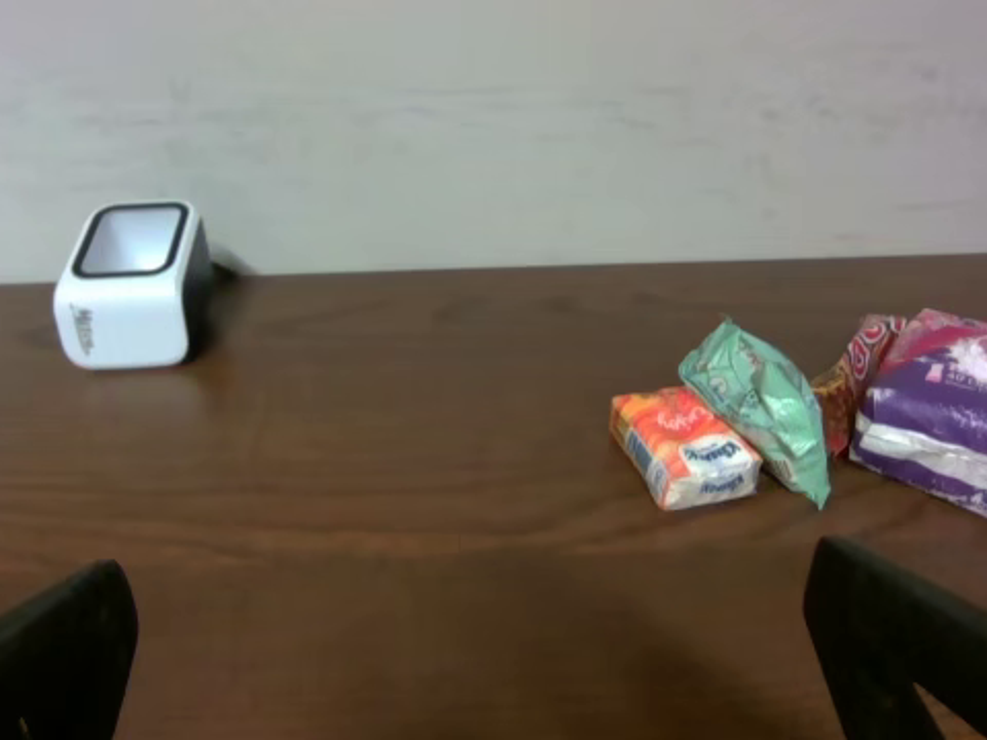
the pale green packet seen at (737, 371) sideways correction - 6.2 in right
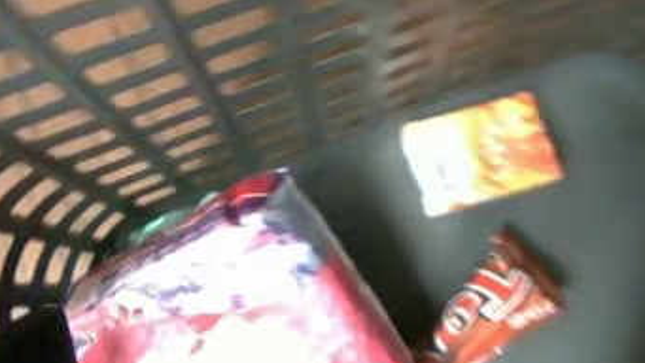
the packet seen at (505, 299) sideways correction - 2.9 in right
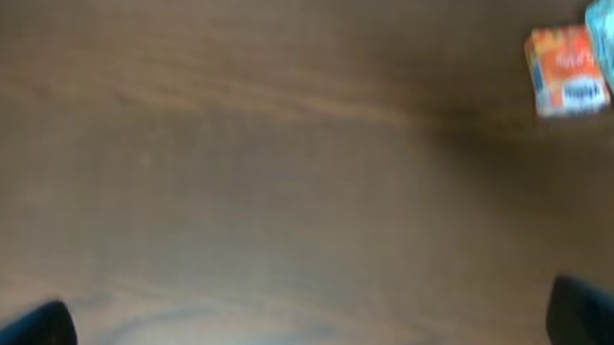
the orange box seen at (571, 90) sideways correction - 9.3 in right
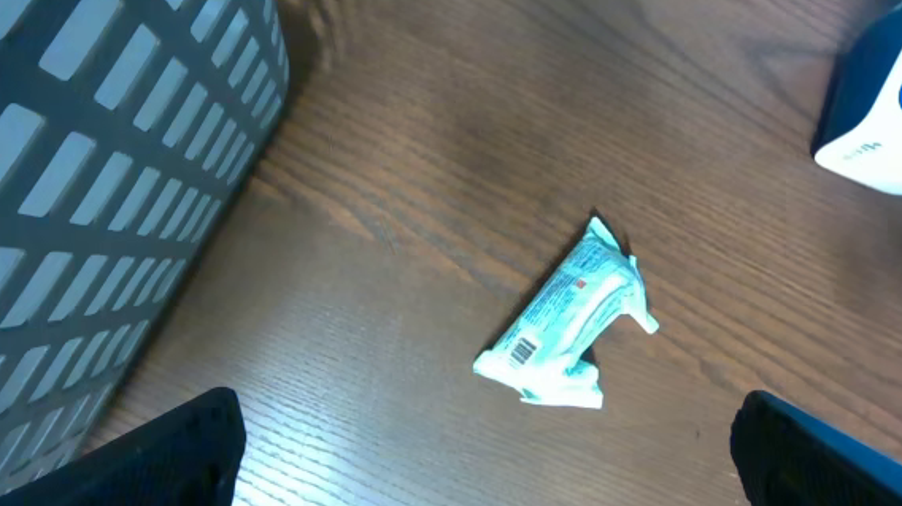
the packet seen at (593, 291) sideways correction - 2.6 in right
